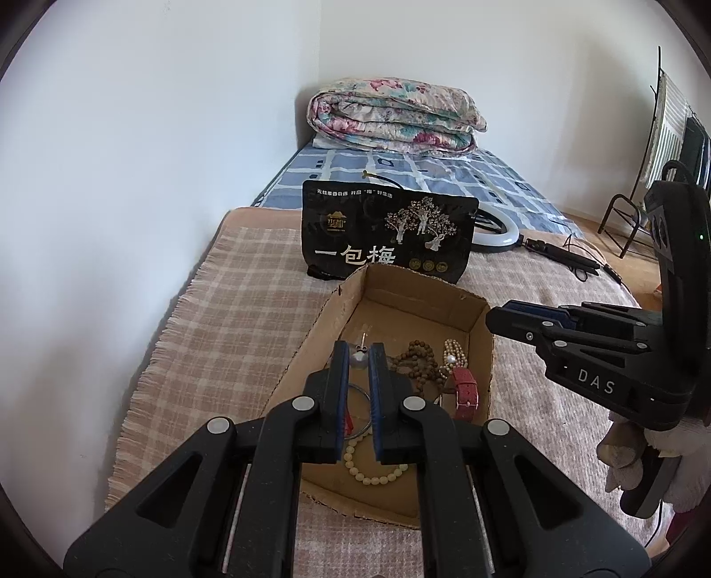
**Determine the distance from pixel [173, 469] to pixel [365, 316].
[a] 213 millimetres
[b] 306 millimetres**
[b] 306 millimetres

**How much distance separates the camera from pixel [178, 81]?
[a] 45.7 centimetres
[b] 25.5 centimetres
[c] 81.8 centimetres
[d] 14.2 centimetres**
[b] 25.5 centimetres

